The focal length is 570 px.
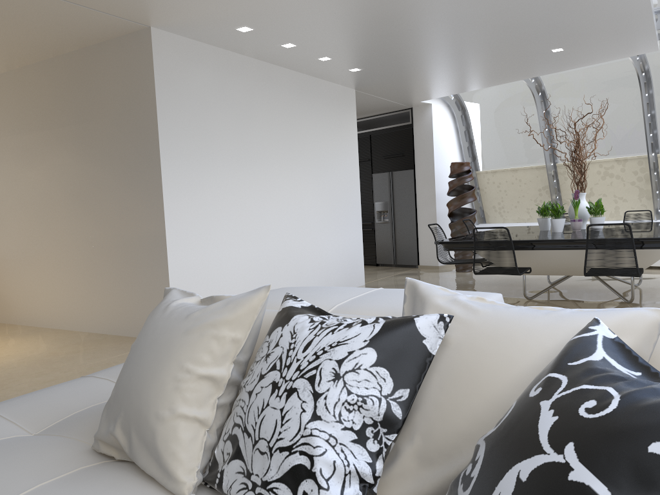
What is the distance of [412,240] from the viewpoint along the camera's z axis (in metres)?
10.5

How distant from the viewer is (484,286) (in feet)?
25.6

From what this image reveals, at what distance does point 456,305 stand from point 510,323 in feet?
0.48

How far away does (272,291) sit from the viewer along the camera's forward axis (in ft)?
7.41

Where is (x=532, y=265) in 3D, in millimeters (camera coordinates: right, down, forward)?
(2170, 197, 6120)

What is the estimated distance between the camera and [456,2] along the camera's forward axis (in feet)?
16.4

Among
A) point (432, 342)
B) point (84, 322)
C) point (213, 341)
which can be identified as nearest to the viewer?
point (432, 342)

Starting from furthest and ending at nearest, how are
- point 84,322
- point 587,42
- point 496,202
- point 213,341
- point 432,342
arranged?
point 496,202
point 587,42
point 84,322
point 213,341
point 432,342

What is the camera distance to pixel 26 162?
638 cm

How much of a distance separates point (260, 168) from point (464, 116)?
5.38m

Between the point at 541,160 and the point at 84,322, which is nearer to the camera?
the point at 84,322

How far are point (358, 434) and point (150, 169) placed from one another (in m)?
4.64

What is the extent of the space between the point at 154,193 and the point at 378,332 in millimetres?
4485

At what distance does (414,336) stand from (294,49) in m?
5.48

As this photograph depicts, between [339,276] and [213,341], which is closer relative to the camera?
[213,341]

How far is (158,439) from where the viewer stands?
4.67 ft

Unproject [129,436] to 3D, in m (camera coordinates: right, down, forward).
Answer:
(-0.54, 0.51, 1.53)

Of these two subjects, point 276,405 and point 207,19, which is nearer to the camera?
point 276,405

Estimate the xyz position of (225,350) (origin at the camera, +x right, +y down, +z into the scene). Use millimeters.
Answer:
(-274, 271, 1505)

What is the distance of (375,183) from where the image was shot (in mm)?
11021

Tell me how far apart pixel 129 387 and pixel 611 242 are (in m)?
4.83

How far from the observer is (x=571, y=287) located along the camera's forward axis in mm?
7330

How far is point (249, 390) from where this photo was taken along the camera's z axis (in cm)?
138
